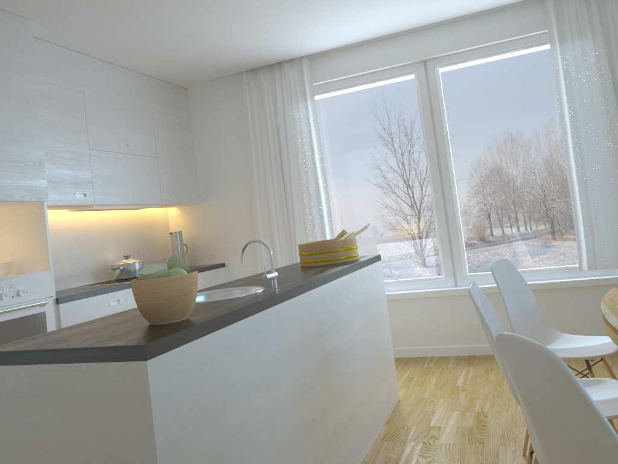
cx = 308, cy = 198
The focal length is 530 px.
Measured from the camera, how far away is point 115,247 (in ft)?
15.2

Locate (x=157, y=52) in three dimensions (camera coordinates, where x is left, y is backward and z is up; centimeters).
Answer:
(120, -423, 115)

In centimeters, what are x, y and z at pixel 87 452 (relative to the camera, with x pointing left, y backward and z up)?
(57, -137, -65)

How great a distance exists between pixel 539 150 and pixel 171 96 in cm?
328

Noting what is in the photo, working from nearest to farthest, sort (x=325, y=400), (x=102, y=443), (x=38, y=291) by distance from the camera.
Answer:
(x=102, y=443) < (x=325, y=400) < (x=38, y=291)

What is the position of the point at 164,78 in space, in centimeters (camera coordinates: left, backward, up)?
(133, -491, 110)

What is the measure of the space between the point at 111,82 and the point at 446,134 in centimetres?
278

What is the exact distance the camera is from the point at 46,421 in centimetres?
143

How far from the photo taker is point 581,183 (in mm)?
3962

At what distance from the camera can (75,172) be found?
382cm

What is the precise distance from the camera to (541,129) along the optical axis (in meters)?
4.22

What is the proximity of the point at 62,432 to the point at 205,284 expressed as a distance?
3402 mm

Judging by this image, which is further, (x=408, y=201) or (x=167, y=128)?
(x=167, y=128)

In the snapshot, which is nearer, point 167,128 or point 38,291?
point 38,291

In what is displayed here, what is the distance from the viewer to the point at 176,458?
1.36 m

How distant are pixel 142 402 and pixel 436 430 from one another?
2.09 m

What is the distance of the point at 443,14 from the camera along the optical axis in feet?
13.7

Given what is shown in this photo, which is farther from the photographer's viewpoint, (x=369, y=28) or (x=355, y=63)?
(x=355, y=63)

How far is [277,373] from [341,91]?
10.9 feet

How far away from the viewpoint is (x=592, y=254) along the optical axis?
155 inches

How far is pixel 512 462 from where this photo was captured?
8.04ft

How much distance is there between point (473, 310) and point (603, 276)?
38.9 inches

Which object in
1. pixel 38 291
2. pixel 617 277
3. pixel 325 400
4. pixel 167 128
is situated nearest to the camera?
pixel 325 400
